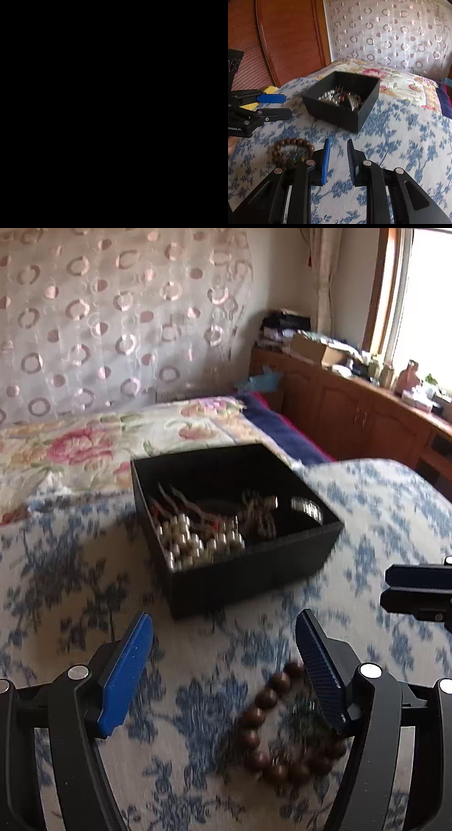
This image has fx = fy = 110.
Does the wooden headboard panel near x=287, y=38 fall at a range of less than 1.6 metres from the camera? yes
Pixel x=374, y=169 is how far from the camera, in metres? approximately 0.068 metres
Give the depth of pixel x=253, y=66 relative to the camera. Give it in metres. approximately 0.592 metres
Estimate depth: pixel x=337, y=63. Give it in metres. approximately 1.255 metres
